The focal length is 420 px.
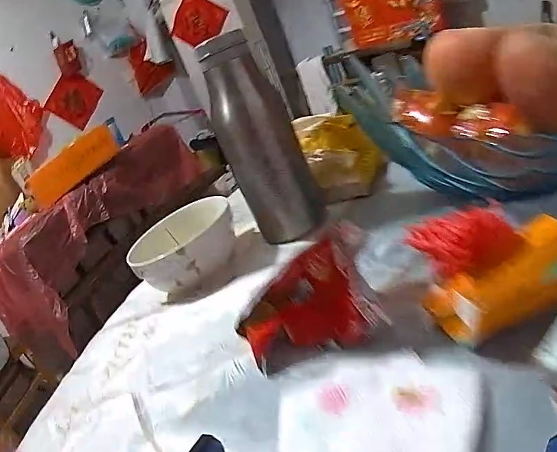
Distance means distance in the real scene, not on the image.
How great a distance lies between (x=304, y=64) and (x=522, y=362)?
1.944m

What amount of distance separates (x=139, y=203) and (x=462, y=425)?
1.680m

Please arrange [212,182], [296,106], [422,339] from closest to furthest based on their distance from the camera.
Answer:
[422,339]
[212,182]
[296,106]

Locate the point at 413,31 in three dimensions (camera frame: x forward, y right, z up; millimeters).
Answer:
(1689, 532, 907)

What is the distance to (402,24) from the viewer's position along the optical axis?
1700 millimetres

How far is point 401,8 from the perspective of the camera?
5.436ft

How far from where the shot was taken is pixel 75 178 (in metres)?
1.476

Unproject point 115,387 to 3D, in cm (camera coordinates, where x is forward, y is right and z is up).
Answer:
(32.0, -14.5, -12.5)

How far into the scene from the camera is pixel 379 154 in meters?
0.476

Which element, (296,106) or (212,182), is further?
(296,106)

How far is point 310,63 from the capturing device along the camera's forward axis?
1.909 m

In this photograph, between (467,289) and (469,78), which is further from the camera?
(469,78)

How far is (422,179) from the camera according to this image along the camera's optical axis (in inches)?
13.70

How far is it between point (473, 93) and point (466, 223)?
0.449ft

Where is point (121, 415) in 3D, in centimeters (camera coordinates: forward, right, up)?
(28.4, -12.8, -13.3)

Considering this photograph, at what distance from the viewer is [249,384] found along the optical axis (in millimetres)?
252

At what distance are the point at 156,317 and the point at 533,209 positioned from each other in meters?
0.346

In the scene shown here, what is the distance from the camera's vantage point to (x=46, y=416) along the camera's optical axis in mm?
339

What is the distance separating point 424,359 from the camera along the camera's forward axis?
20.7cm

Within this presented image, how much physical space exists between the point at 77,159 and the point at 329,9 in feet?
4.817

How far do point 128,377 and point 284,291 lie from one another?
0.576 ft

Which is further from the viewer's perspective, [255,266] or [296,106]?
[296,106]

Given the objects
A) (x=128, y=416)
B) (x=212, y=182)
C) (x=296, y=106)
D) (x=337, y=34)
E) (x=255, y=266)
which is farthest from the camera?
(x=296, y=106)
